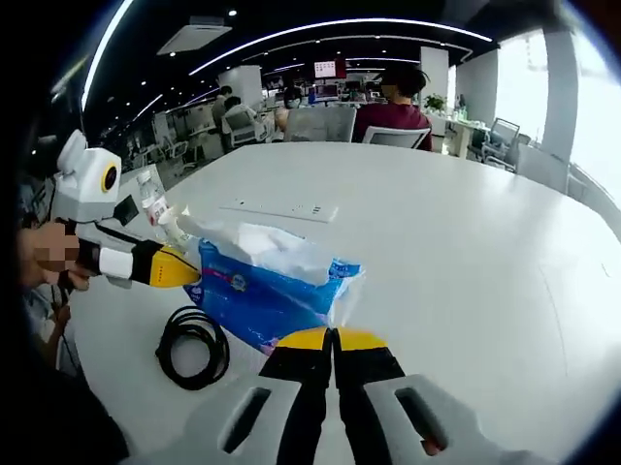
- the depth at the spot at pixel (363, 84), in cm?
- approximately 372.2 cm
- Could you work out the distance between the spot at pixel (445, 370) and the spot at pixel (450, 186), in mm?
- approximately 497 mm
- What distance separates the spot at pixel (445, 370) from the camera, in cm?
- approximately 16.9 cm
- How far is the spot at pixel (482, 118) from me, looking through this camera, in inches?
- approximately 94.7 in
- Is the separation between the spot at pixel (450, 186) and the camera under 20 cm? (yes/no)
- no
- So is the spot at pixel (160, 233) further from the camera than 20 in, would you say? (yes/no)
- no
